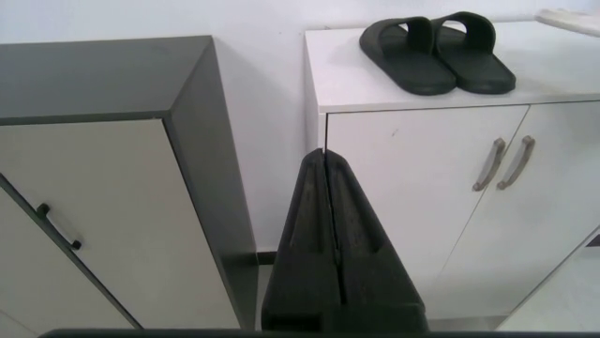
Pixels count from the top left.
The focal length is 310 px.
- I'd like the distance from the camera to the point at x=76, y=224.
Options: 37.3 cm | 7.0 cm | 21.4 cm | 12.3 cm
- 37.3 cm
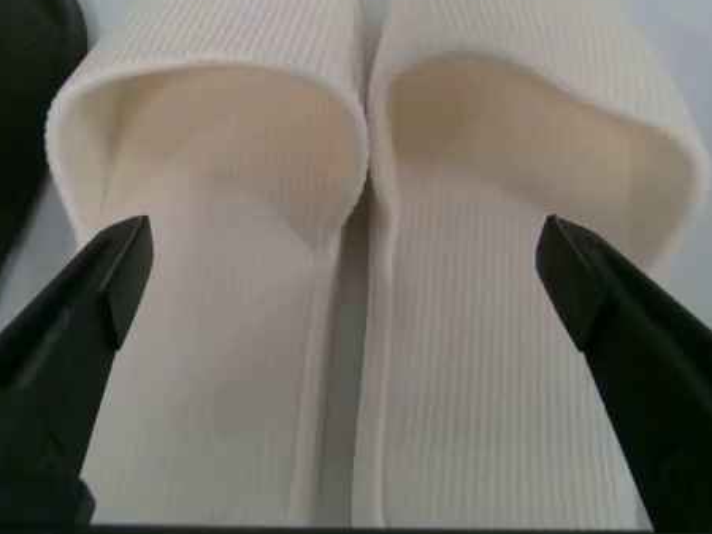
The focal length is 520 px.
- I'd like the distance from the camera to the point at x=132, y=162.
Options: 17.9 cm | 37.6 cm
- 17.9 cm
